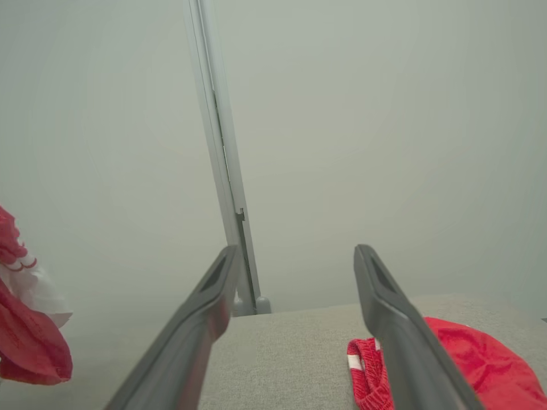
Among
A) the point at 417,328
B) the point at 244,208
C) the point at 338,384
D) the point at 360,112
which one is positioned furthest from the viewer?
the point at 244,208

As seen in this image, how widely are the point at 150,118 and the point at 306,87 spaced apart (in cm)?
37.7

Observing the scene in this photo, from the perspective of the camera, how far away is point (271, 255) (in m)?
0.743

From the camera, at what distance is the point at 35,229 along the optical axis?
77.1 cm

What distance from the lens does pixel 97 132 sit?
720mm

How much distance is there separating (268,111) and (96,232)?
1.794ft

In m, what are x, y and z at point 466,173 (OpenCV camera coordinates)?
(0.469, -0.078, 0.655)

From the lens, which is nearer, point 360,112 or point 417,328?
point 417,328

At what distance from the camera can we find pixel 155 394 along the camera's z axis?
0.054 meters

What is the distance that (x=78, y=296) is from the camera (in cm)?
79.8

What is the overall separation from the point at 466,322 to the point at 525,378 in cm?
14.8

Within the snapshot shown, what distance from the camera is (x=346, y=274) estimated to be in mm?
730

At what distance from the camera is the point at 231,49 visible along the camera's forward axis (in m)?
0.667

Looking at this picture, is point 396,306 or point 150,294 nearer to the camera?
point 396,306

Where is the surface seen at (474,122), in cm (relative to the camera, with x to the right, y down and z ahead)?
(47.0, -19.5, 63.5)

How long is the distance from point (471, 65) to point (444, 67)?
60 millimetres

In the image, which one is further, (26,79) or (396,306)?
(26,79)

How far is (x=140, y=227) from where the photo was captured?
29.66 inches

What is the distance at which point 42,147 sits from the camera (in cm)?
73.4

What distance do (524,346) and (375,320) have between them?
0.382 meters

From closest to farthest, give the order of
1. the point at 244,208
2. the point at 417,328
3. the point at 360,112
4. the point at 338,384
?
the point at 417,328 < the point at 338,384 < the point at 360,112 < the point at 244,208

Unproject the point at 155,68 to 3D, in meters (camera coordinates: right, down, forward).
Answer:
(-0.272, -0.314, 0.687)

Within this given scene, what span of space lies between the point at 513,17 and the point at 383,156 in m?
0.406
